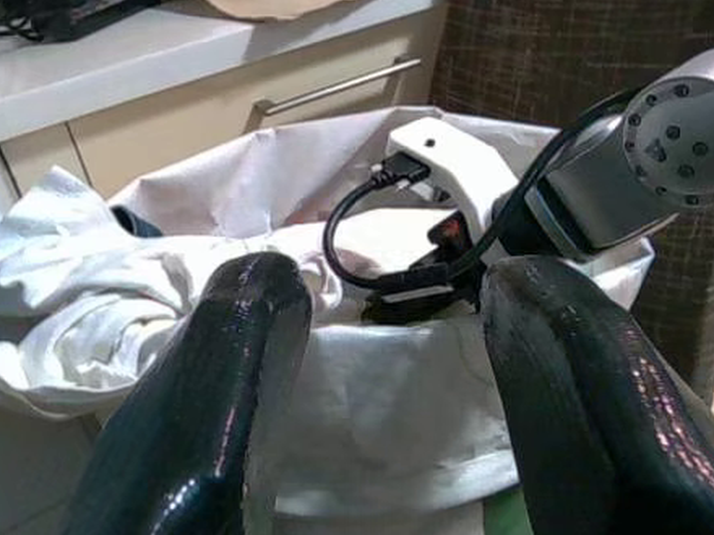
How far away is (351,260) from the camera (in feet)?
1.211

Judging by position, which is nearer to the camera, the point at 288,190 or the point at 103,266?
the point at 103,266

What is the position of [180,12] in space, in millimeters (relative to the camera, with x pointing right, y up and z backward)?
(-203, 293, -725)

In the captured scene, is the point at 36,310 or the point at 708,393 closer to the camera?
the point at 36,310

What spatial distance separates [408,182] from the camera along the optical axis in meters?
0.339

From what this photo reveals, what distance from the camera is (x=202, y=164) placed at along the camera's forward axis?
0.531 meters

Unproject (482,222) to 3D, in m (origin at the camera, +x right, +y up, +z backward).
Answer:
(0.061, 0.021, -0.322)

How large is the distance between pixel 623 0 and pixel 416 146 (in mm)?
331

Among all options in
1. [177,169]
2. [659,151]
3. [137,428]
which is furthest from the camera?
[177,169]

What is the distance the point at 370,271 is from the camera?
35.9cm

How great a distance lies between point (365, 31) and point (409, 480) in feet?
1.651

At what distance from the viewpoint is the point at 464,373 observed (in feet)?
1.173

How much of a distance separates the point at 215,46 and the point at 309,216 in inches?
7.41

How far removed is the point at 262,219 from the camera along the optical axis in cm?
57.7

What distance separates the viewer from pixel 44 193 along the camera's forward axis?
364mm

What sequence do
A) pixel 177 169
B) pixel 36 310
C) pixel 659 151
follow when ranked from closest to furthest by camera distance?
pixel 659 151, pixel 36 310, pixel 177 169

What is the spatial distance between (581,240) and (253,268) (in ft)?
0.805

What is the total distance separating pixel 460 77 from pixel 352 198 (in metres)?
0.427

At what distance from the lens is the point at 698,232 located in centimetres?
53.6

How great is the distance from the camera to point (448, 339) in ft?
1.139

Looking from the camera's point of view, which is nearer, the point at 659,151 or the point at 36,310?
the point at 659,151

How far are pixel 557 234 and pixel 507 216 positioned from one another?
0.024 m

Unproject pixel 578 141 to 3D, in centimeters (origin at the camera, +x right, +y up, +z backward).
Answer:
(9.8, 5.6, -29.0)
